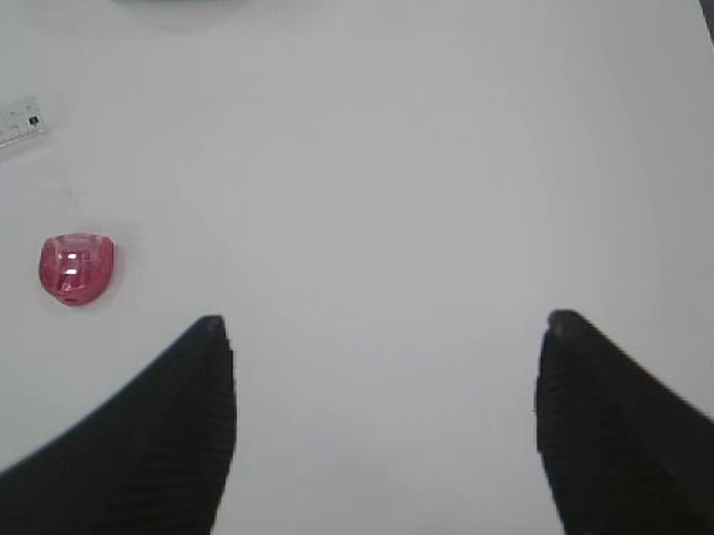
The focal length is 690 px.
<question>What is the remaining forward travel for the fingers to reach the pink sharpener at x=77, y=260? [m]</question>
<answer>approx. 0.251 m</answer>
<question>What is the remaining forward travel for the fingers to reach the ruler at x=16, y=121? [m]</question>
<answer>approx. 0.334 m</answer>
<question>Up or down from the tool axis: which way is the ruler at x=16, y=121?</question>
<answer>down</answer>
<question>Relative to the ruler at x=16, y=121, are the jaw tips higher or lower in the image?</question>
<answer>lower</answer>
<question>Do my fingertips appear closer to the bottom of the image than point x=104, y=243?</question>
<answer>yes</answer>
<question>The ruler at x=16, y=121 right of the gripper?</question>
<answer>no</answer>
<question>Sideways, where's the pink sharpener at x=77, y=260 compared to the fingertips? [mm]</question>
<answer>left by 170 mm</answer>
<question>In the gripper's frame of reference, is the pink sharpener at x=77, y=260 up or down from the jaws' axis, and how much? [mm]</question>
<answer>down by 130 mm</answer>
